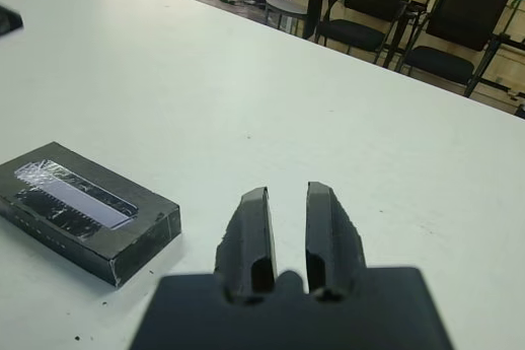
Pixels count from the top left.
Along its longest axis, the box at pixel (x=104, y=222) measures 11.9 cm.
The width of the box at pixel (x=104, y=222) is 6.1 cm.
